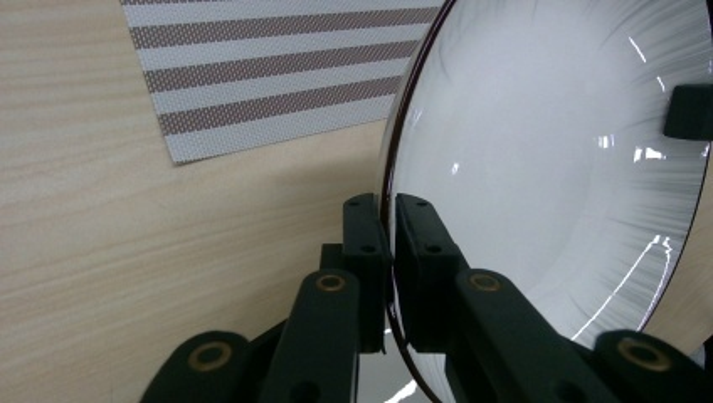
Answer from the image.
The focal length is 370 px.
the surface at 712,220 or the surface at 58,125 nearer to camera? surface at 58,125
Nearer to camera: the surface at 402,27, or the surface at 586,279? surface at 586,279
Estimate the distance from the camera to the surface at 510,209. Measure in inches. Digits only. 6.4
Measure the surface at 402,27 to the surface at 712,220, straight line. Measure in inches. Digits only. 16.2
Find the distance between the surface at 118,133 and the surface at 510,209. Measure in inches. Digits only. 7.2
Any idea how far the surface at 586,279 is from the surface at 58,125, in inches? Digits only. 10.1
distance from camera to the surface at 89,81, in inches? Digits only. 6.6
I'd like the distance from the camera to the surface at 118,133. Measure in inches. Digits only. 6.7
